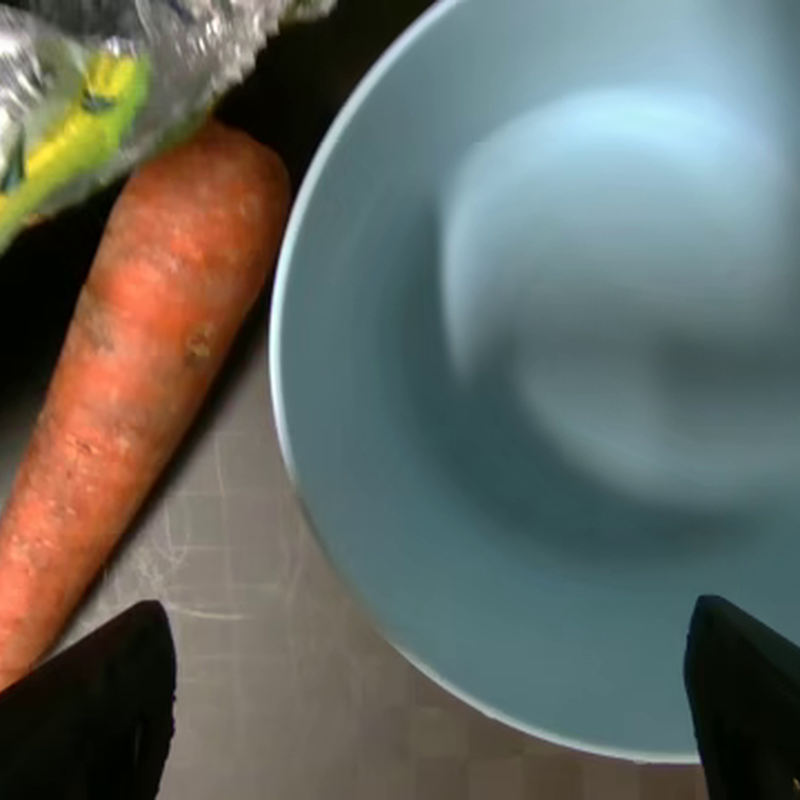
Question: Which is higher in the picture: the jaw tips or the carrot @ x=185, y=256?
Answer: The carrot @ x=185, y=256.

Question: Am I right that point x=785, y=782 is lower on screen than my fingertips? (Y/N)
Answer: Y.

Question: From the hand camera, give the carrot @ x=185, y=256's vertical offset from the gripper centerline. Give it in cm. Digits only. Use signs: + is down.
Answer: -4.3

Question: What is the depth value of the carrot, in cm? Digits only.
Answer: 11.9

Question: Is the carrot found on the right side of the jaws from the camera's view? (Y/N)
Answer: N.

